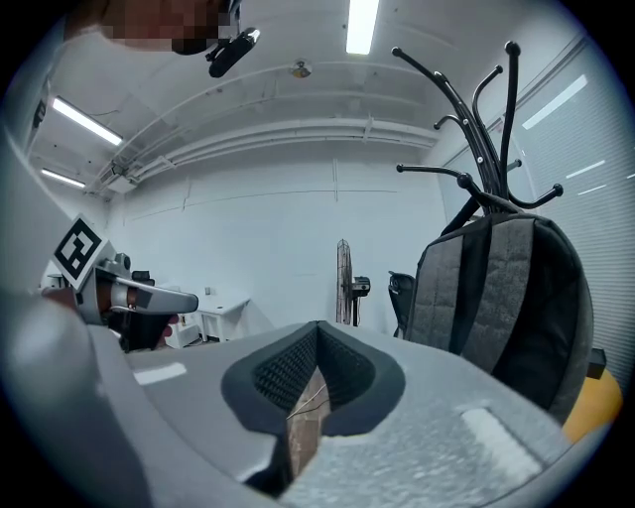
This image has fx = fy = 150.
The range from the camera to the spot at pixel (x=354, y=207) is 177.3 cm.
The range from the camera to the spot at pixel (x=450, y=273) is 17.6 cm.
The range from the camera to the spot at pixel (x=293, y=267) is 174.3 cm.
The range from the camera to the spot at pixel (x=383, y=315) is 166.8 cm.
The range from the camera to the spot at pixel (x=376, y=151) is 181.8 cm.
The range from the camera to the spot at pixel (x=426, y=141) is 138.6 cm.
